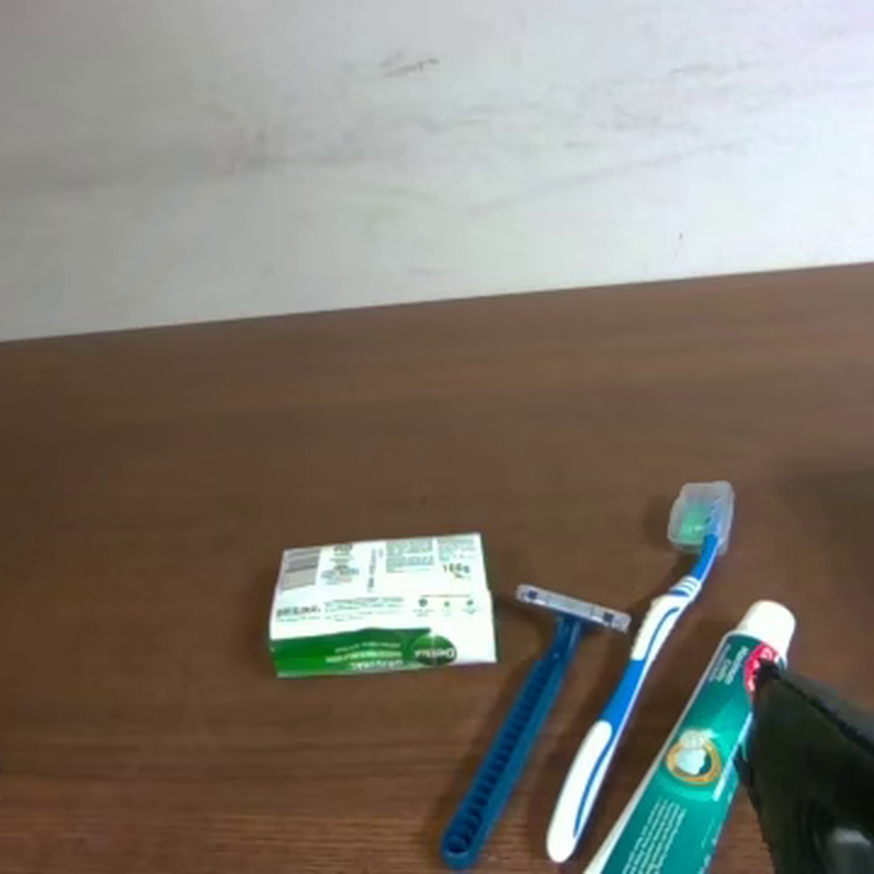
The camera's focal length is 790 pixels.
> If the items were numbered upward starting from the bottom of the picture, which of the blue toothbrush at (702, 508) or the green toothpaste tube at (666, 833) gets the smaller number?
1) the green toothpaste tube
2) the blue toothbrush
1
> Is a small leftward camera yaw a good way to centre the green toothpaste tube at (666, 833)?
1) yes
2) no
2
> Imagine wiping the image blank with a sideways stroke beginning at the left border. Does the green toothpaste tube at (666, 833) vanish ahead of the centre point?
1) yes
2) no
2
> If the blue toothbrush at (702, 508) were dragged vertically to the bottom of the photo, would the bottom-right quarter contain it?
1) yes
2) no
1
